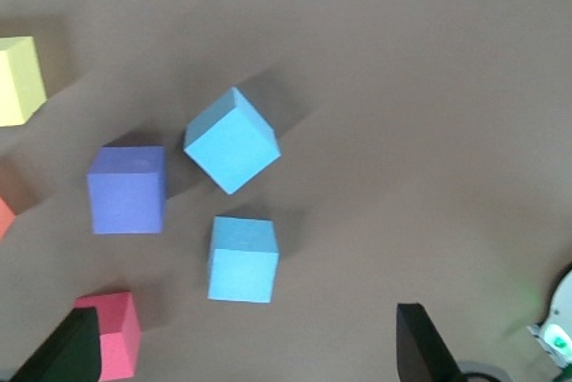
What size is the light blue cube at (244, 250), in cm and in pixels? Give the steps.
Real size ≈ 8.2 cm
Endpoints: (240, 302), (248, 219)
Size in the image = sqrt((248 - 240)^2 + (302 - 219)^2) = 83 px
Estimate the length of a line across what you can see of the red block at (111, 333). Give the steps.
Real size ≈ 8.6 cm
Endpoints: (102, 295), (123, 378)
Size in the image = sqrt((123 - 102)^2 + (378 - 295)^2) = 86 px
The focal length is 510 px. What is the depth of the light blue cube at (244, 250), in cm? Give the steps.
Distance from the camera = focal length * real size / size in the image = 510 * 8.2 / 83 = 50.4 cm
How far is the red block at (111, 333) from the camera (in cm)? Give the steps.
Distance from the camera = focal length * real size / size in the image = 510 * 8.6 / 86 = 51.0 cm
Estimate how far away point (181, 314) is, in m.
0.567
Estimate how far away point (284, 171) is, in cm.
51.6
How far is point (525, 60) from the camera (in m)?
0.501
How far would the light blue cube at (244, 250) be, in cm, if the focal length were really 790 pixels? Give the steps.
Distance from the camera = focal length * real size / size in the image = 790 * 8.2 / 83 = 78.0 cm
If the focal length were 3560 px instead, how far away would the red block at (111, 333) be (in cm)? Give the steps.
Distance from the camera = focal length * real size / size in the image = 3560 * 8.6 / 86 = 356.0 cm
